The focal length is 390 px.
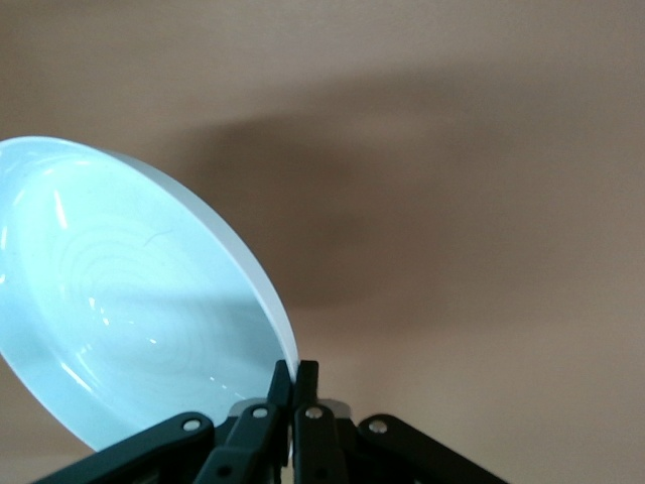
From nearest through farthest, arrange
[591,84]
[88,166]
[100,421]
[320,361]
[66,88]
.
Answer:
1. [88,166]
2. [100,421]
3. [591,84]
4. [66,88]
5. [320,361]

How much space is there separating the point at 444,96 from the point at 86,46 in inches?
11.51

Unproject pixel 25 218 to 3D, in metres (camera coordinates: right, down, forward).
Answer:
(-0.136, -0.011, 0.175)

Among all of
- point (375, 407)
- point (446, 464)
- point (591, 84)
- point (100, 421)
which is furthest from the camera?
point (375, 407)

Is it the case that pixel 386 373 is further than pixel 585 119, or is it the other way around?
pixel 386 373

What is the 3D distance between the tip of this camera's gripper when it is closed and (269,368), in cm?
1.7

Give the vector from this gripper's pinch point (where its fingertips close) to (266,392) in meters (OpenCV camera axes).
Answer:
(-0.016, 0.009, 0.015)

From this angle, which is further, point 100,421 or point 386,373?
point 386,373

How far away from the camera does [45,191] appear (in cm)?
16.6

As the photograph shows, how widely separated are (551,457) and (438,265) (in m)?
0.354

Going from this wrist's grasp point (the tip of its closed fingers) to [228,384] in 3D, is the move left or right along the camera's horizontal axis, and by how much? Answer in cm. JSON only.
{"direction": "left", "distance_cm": 3.6}

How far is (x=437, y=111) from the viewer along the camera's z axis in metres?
0.321

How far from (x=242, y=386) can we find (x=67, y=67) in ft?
1.004

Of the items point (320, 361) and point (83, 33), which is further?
point (320, 361)

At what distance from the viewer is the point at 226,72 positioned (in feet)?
1.032

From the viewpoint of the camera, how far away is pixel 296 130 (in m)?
0.334

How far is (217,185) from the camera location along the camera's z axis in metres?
0.361

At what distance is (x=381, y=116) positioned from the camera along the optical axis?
1.067ft

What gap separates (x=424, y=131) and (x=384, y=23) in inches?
3.52

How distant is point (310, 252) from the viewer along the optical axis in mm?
390

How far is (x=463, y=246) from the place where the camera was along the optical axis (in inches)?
14.91

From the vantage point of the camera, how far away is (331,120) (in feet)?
1.077

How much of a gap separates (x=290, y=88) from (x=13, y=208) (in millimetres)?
214

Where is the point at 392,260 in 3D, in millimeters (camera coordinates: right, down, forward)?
(67, 17, 390)

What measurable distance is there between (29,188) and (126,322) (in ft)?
0.243

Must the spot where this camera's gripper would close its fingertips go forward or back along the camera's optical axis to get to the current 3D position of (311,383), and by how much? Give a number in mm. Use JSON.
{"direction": "back", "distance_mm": 24}

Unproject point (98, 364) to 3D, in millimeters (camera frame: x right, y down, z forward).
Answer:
(-121, 65, 207)
